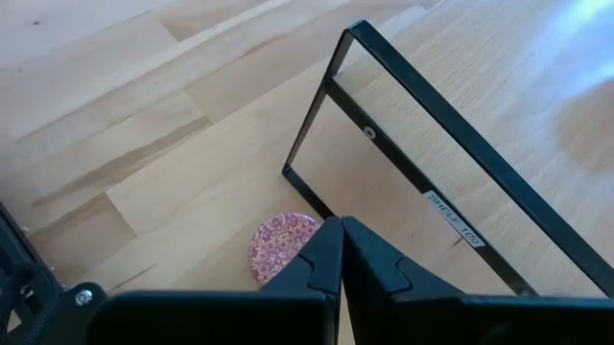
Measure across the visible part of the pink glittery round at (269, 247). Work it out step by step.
Real span ~ 5.4 cm
Opposite edges: (251, 267), (303, 214)
Apparent span = sqrt((303 - 251)**2 + (267 - 214)**2) = 74 px
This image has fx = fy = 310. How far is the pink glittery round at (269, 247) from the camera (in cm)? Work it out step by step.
Distance = focal length * real span / apparent span = 310 * 5.4 / 74 = 22.6 cm
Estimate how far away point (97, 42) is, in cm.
29.2
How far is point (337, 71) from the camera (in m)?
0.160
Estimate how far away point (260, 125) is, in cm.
30.3
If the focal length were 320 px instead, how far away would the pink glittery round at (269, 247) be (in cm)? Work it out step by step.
Distance = focal length * real span / apparent span = 320 * 5.4 / 74 = 23.4 cm
